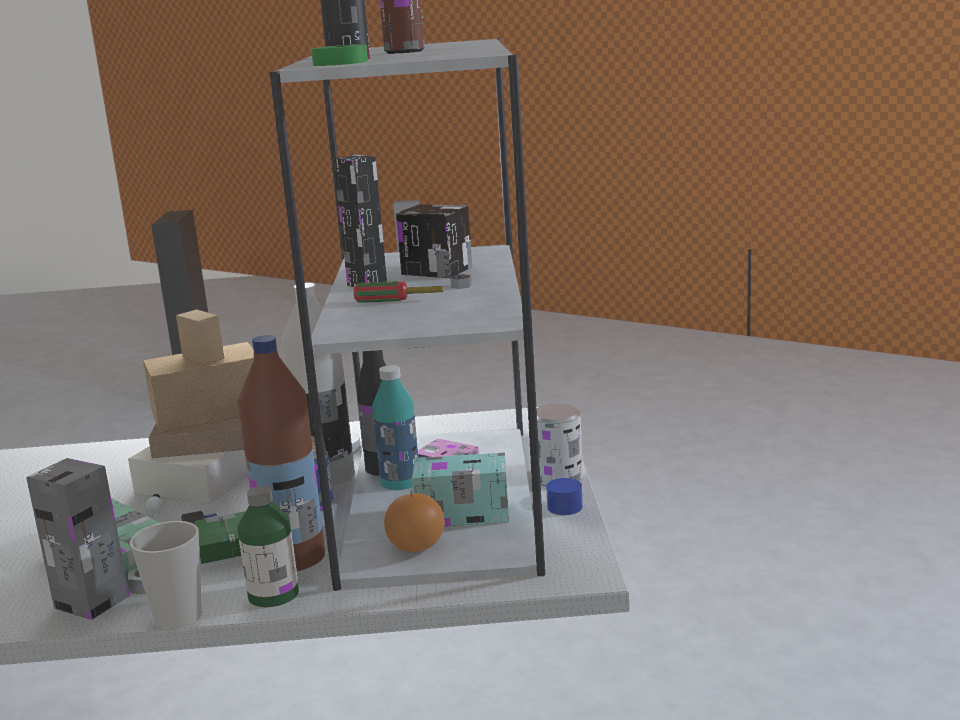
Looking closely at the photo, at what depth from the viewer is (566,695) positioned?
2251mm

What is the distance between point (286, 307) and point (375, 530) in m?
3.89

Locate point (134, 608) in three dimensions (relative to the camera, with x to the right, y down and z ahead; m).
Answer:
(-0.437, 0.315, 1.395)

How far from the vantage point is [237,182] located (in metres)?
5.85

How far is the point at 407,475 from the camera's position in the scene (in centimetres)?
164.6

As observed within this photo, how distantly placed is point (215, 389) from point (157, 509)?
0.668 ft

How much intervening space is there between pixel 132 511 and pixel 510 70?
834mm

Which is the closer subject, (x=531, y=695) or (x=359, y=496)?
(x=359, y=496)

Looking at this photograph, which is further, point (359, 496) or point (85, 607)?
point (359, 496)

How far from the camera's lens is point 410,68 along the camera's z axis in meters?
1.21

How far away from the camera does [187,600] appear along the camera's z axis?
1.33 m

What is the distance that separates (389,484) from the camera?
64.99 inches

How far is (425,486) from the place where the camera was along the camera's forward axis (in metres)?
1.51

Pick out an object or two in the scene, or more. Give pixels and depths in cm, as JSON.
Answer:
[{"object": "box", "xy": [360, 219], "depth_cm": 150.4}]

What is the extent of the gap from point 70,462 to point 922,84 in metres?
3.30

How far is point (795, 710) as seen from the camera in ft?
7.08

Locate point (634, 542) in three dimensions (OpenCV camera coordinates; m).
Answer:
(0.399, 0.471, 2.847)

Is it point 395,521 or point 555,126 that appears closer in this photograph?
point 395,521
